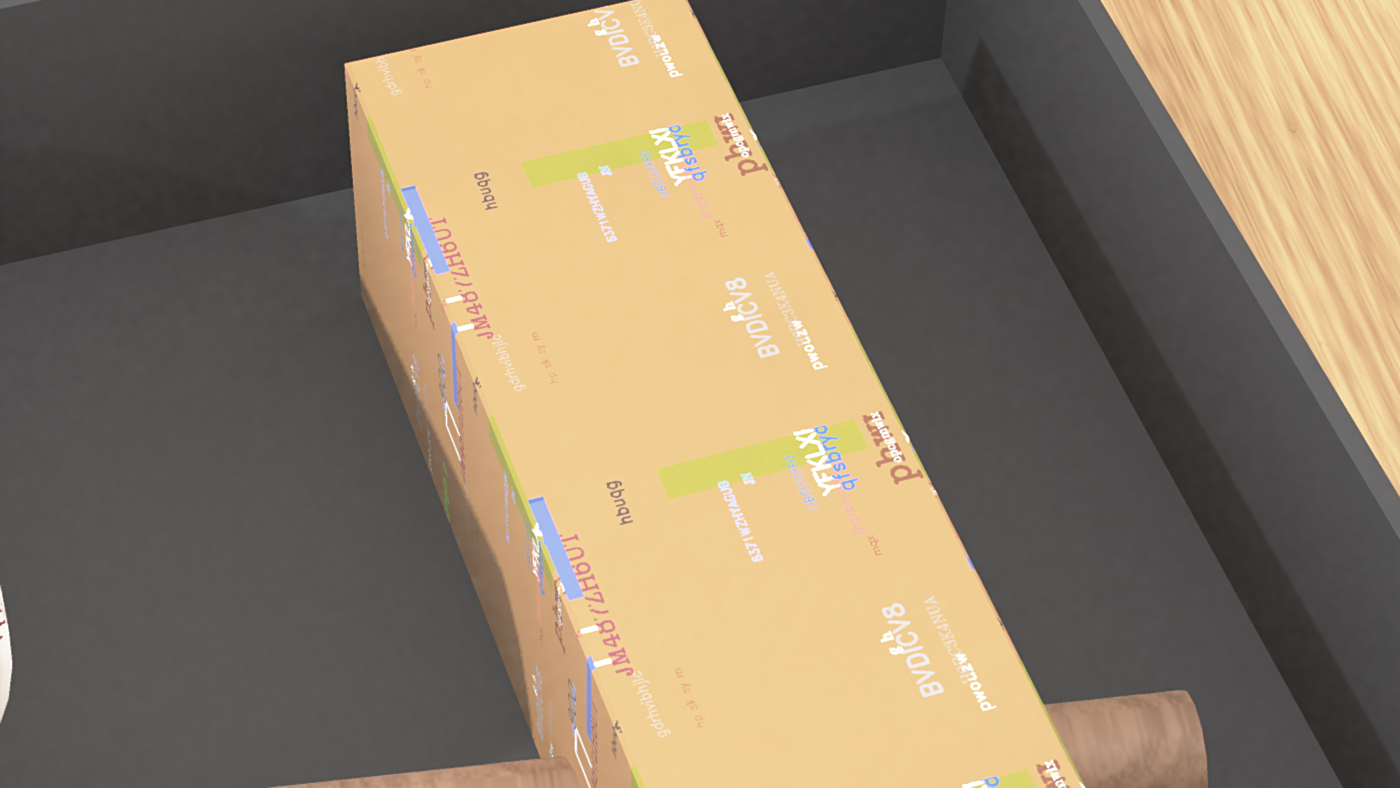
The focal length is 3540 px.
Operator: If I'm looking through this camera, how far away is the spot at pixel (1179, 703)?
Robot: Somewhere near 66.1 centimeters.
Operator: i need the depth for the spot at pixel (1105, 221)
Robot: The camera is 73.2 centimeters from the spot at pixel (1105, 221).
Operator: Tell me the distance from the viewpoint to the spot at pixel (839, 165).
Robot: I'd say 78.7 centimeters.
